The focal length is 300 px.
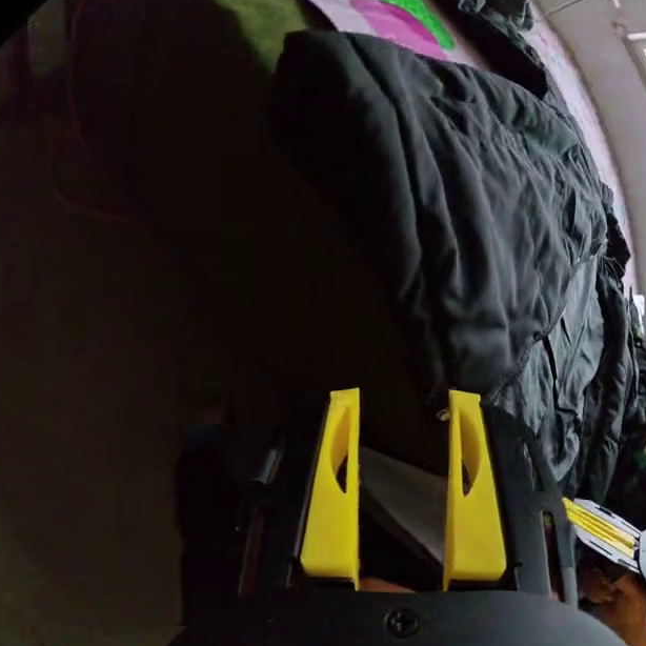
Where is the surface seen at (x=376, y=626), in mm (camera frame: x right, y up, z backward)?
(6, -52, -33)

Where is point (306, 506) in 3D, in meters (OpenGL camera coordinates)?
(-0.006, -0.047, -0.068)

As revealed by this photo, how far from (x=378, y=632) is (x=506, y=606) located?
0.03 metres

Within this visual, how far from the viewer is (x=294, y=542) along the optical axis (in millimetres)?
58

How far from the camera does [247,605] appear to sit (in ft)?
0.13

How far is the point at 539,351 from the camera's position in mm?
271

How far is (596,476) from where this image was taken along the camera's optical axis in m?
0.31

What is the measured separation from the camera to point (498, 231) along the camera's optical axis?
7.81 inches

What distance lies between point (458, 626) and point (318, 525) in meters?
0.04

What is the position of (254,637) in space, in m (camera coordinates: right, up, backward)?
(-0.018, -0.055, -0.034)

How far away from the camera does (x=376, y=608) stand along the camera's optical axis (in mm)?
36

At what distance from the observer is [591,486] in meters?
0.31

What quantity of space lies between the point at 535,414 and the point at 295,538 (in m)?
0.31

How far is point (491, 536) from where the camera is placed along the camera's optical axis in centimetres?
4.9

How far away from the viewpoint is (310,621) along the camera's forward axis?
36 mm

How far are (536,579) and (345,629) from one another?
0.145ft

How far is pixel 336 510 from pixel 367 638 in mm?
35
